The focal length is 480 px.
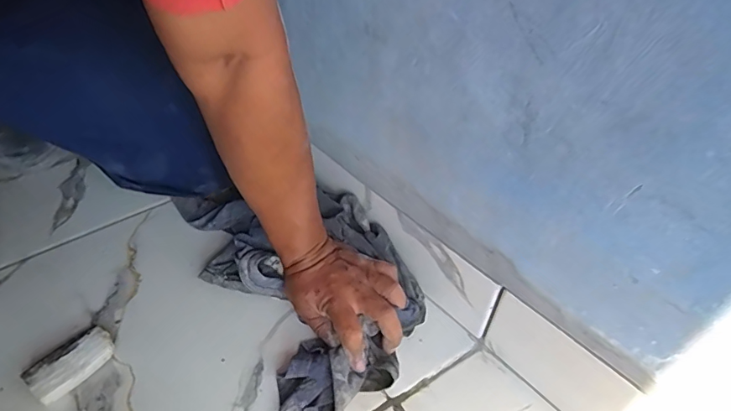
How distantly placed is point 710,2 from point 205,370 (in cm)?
47.4

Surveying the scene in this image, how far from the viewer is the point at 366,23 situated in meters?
0.431

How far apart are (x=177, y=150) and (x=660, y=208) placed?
39.9cm

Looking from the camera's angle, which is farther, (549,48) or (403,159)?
(403,159)

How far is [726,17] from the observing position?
0.242m

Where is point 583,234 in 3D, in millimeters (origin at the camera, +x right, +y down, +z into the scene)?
(152, 21, 354)

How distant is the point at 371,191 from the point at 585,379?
0.271 meters

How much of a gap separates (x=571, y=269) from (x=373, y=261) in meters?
0.205

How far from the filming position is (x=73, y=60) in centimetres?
42.2

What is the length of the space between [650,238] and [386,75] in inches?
9.61

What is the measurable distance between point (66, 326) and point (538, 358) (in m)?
0.490

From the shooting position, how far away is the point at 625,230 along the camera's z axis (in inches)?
12.91

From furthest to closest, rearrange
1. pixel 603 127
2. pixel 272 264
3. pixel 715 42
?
pixel 272 264 → pixel 603 127 → pixel 715 42

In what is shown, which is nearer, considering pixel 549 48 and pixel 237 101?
pixel 549 48

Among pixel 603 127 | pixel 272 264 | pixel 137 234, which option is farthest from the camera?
pixel 137 234

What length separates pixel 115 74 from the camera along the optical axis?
1.439 feet

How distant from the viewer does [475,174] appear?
412mm

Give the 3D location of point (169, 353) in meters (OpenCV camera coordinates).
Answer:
(-0.208, 0.157, 0.483)

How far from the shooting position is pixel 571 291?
0.384 metres

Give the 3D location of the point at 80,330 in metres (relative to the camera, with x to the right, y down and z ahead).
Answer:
(-0.311, 0.136, 0.491)

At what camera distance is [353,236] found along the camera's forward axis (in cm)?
54.7

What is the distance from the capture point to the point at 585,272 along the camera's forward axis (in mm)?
367

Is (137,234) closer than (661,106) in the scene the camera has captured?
No
